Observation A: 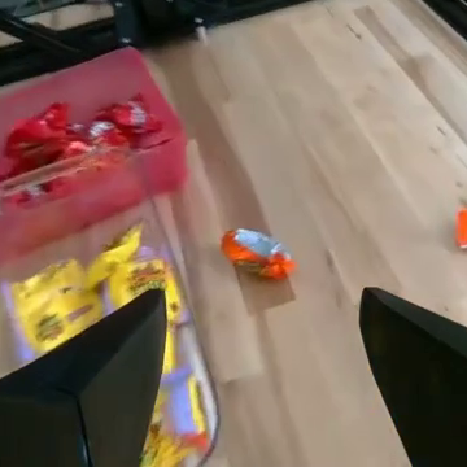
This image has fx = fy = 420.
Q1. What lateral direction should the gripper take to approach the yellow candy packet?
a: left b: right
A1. a

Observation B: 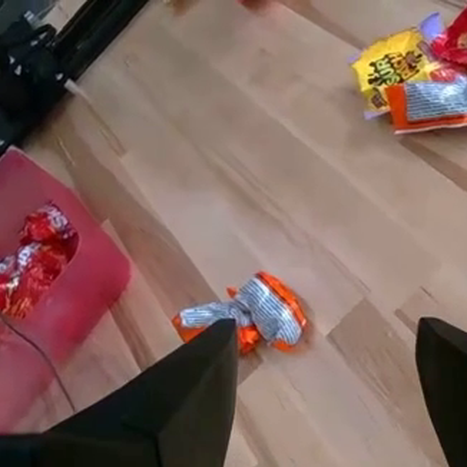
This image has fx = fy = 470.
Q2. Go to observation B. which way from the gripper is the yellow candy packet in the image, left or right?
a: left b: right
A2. b

